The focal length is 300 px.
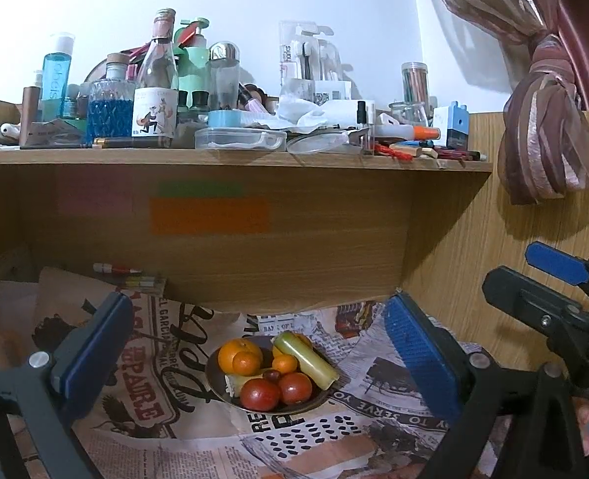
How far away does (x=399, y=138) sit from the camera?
393mm

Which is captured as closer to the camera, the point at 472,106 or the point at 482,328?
the point at 482,328

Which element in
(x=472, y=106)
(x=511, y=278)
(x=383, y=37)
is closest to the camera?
(x=511, y=278)

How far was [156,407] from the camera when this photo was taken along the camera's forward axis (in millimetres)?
344

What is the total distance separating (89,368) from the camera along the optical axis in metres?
0.066

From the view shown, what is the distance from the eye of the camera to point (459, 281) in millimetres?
496

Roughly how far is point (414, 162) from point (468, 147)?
0.633ft

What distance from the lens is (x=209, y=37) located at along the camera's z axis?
42.7cm

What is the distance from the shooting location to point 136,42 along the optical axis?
38.6 centimetres

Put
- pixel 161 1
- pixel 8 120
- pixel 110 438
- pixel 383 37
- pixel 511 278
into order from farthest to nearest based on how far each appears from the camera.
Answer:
pixel 383 37, pixel 161 1, pixel 8 120, pixel 110 438, pixel 511 278

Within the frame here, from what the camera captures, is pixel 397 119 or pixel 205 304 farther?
pixel 205 304

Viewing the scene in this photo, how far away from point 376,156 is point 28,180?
559mm

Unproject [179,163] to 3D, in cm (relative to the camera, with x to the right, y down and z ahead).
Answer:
(-10.9, -7.1, 26.8)

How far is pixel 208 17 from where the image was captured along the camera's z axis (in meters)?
0.414

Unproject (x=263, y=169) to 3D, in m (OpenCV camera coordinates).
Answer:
(-0.052, -0.120, 0.511)

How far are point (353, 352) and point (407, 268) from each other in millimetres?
228

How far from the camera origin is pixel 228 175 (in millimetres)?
495

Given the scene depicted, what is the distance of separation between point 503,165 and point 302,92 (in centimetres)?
31.8

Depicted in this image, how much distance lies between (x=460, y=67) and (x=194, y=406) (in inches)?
29.49

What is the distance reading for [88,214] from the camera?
1.414 ft

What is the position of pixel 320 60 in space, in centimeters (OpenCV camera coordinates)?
(5.1, -29.9, 44.7)

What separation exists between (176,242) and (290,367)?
0.928ft

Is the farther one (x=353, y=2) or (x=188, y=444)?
(x=353, y=2)
